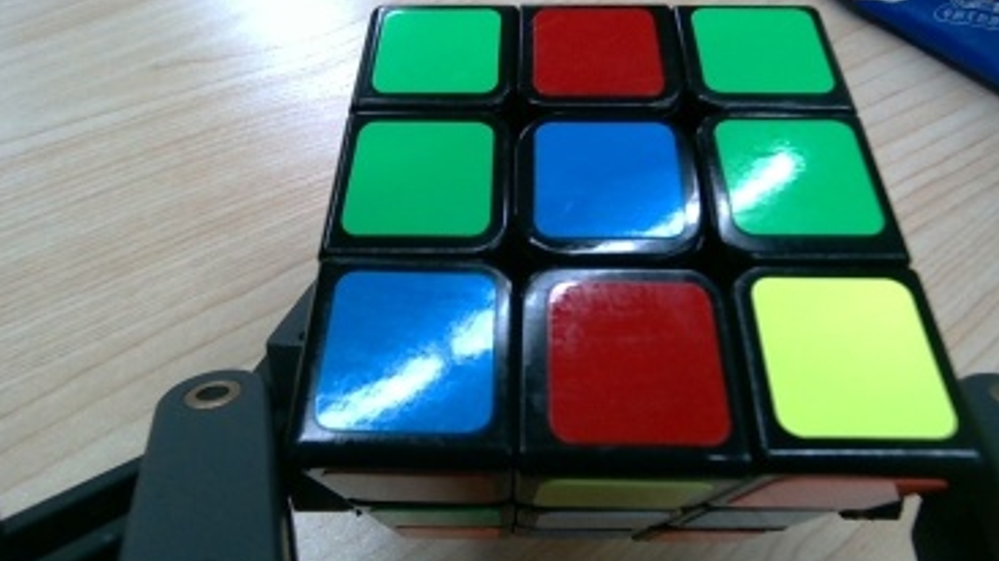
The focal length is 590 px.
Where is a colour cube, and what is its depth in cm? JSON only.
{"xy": [616, 232], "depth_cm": 6.9}
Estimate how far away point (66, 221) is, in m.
0.155
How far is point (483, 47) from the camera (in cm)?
8.3
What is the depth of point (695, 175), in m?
0.073
